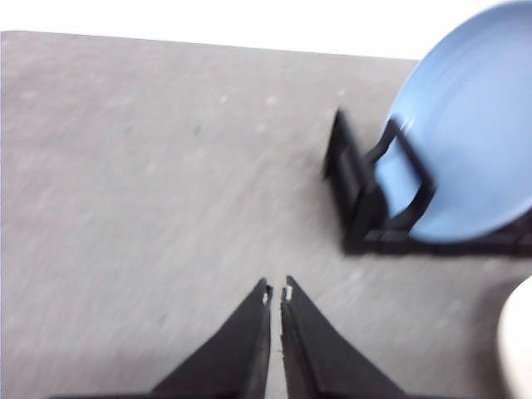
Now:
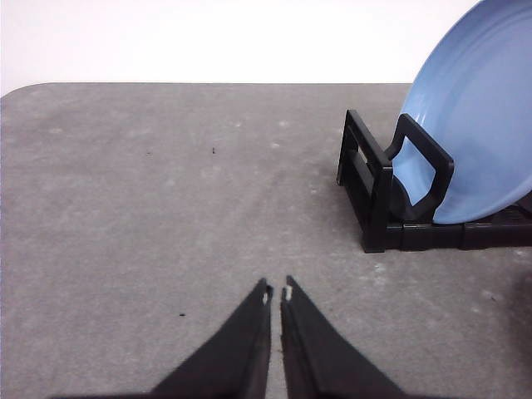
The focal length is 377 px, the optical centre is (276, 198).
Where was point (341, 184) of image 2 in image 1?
[326, 177]
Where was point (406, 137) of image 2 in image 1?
[394, 139]
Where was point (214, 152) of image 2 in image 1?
[197, 132]
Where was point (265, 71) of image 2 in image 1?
[255, 35]
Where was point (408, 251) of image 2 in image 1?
[385, 256]
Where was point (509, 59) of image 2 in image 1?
[506, 72]
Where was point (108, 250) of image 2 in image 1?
[88, 243]
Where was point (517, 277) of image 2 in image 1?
[483, 289]
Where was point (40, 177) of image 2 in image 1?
[14, 152]
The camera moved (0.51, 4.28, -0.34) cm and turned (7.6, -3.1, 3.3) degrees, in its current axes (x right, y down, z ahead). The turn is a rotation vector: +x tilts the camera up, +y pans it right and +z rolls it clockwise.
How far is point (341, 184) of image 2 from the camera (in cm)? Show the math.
In image 1: (326, 177)
Lens distortion: small
With the camera's turn undone = (326, 177) rotated by (-7.6, 3.1, -3.3) degrees = (347, 224)
Parallax in y = 224 − 184 = 40 px
Pixels from centre = 224 − 198 = 26 px
Depth = (focal length × move down − pixels from centre × move ahead) ÷ parallax = (377 × 4.28 − 26 × (-0.34)) ÷ 40 = (1613.56 − (-8.84)) ÷ 40 = 1622.4 ÷ 40 = 40.6 cm
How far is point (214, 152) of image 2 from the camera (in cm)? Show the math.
In image 1: (197, 132)
Lens distortion: small
With the camera's turn undone = (197, 132) rotated by (-7.6, 3.1, -3.3) degrees = (217, 187)
Parallax in y = 187 − 152 = 35 px
Pixels from centre = 187 − 198 = -11 px
Depth = (focal length × move down − pixels from centre × move ahead) ÷ parallax = (377 × 4.28 − (-11) × (-0.34)) ÷ 35 = (1613.56 − 3.74) ÷ 35 = 1609.82 ÷ 35 = 46.0 cm
